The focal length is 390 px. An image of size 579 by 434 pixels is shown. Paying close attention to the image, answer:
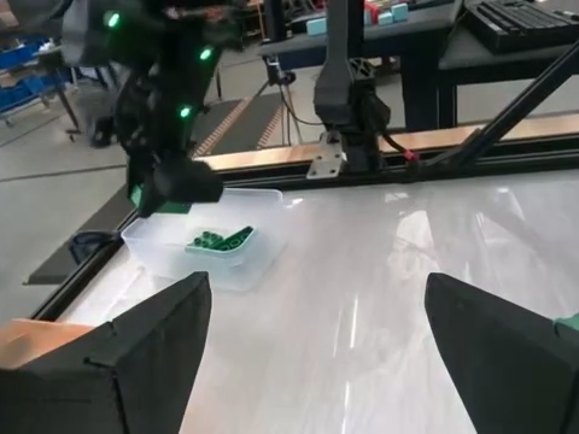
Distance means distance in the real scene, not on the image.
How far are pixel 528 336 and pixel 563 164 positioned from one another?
0.546 m

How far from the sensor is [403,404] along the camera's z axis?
30.0cm

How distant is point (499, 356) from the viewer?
0.076 m

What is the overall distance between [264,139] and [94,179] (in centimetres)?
154.8

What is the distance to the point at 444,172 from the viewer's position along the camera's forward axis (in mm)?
552

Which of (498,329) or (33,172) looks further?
(33,172)

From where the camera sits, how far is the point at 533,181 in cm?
50.4

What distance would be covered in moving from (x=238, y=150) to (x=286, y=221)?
2595 millimetres

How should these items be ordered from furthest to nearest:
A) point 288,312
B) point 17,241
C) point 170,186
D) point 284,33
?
1. point 17,241
2. point 284,33
3. point 288,312
4. point 170,186

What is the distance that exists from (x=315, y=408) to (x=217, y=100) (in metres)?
4.359

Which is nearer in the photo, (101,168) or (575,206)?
(575,206)

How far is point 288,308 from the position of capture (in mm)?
413

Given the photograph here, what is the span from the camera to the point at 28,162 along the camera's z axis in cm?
427.9

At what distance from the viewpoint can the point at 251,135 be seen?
3251 millimetres

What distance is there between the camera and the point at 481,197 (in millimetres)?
499

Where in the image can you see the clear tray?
[256, 268]

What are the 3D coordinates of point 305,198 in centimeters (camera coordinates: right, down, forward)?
(2.4, -2.8, 59.3)

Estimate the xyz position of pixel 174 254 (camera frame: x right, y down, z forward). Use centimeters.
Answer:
(-13.7, 4.5, 46.2)
